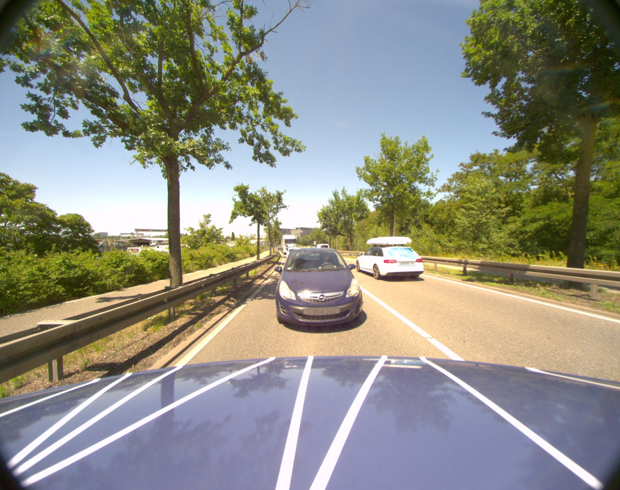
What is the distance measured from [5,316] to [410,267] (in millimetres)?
10036

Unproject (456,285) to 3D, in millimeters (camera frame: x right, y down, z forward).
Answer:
(5391, 1419, 8064)

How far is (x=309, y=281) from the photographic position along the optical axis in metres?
4.29

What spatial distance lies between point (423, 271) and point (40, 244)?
660 inches

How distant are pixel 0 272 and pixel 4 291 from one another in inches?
16.4

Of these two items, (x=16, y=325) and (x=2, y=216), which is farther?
(x=2, y=216)

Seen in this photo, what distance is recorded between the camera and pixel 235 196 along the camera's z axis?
17.5 meters

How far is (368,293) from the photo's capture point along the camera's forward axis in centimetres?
728

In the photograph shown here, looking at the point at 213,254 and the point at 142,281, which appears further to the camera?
the point at 213,254

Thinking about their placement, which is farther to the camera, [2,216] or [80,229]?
[80,229]

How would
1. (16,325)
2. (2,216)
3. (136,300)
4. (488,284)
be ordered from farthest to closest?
(2,216) > (488,284) > (136,300) > (16,325)

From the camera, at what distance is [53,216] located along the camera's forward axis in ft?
32.5

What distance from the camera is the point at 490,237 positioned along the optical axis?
62.7 feet

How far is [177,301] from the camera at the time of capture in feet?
12.9

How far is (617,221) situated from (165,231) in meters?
21.3

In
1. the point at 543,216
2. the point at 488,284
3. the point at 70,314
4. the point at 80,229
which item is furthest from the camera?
the point at 543,216

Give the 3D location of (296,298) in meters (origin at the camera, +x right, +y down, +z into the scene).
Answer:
(-0.25, 0.89, 3.77)

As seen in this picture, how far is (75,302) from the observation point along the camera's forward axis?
19.6ft

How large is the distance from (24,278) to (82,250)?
898 cm

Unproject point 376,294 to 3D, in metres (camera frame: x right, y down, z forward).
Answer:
(2.12, 1.53, 7.09)

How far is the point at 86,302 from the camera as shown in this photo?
609 cm

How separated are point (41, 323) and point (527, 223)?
2723 centimetres

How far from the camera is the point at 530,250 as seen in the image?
60.0 ft
